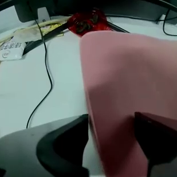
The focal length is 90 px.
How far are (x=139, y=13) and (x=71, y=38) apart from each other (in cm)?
31.1

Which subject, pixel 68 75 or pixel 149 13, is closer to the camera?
pixel 68 75

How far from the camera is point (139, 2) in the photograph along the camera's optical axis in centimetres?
16.9

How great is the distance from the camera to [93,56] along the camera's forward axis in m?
0.151

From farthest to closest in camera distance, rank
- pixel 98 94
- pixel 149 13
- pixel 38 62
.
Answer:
pixel 149 13, pixel 38 62, pixel 98 94

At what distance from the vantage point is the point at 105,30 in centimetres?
17.3

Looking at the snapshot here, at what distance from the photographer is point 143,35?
0.177 m

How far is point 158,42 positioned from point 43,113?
0.317 metres

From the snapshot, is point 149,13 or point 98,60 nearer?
point 98,60

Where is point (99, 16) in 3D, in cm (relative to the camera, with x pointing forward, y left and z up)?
(18.0, -1.9, 18.9)

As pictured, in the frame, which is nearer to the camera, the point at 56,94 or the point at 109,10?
the point at 56,94

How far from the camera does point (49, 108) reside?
0.132m

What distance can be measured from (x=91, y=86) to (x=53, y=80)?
0.071 m

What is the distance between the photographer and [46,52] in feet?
0.598

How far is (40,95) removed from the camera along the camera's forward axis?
140 millimetres

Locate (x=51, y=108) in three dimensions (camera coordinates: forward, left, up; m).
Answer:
(0.131, 0.055, -0.030)

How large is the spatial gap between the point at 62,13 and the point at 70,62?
0.702ft

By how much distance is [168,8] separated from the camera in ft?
0.349

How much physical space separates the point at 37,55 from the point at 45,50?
0.019 meters

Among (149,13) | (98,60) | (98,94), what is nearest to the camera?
(98,94)

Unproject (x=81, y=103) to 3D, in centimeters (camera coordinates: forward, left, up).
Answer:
(13.3, 1.0, -2.2)

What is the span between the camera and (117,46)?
15.9 centimetres

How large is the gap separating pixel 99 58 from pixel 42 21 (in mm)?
296
